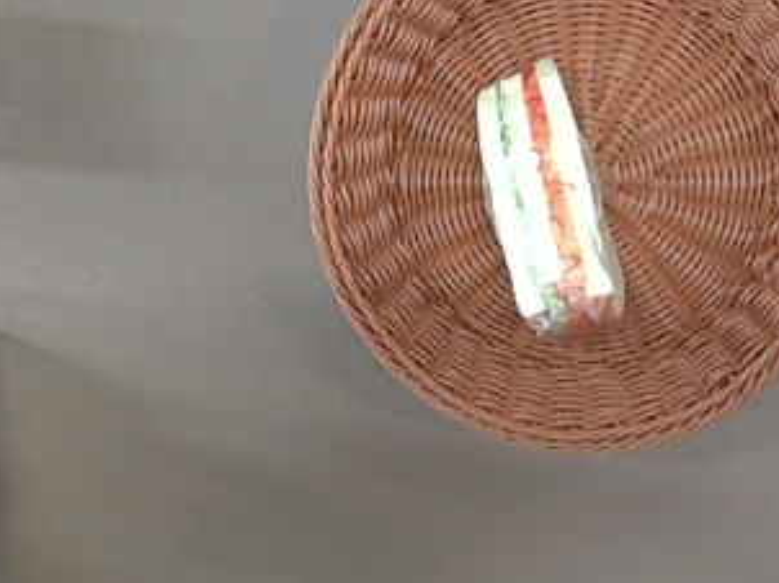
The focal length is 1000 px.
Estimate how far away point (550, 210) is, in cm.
47.9
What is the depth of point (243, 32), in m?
0.570
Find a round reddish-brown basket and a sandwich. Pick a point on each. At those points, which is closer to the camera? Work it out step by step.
Round reddish-brown basket: pixel (390, 117), depth ≈ 55.6 cm
Sandwich: pixel (548, 199), depth ≈ 48.2 cm
Comparison: 48.2 < 55.6
Answer: sandwich
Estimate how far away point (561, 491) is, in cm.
62.4
